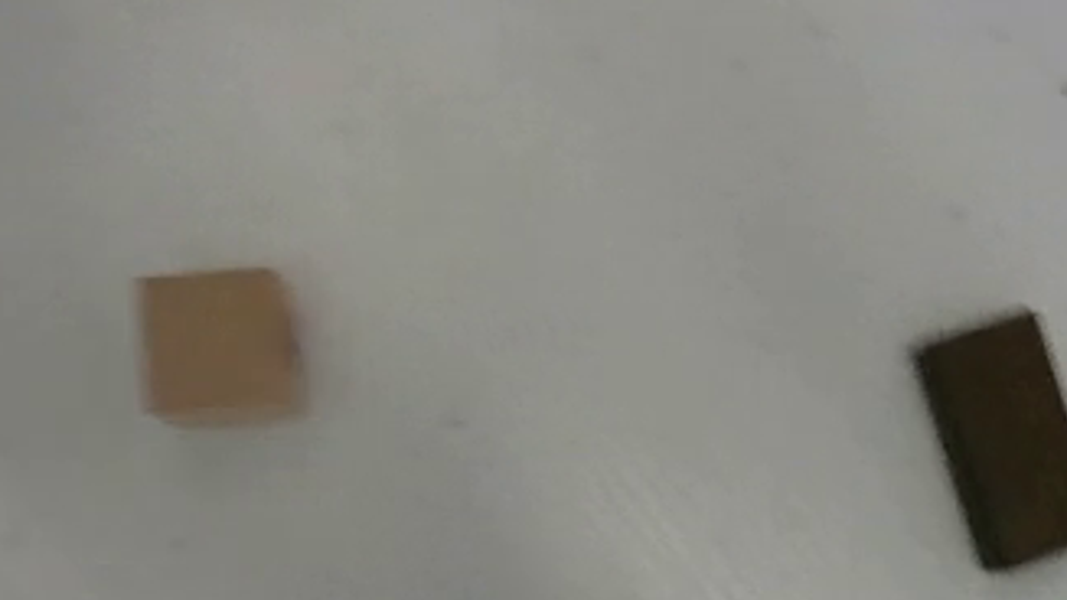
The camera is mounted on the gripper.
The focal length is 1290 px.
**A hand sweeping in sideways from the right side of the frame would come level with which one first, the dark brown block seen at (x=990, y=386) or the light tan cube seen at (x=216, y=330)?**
the dark brown block

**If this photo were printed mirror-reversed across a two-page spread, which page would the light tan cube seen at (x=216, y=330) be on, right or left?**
right

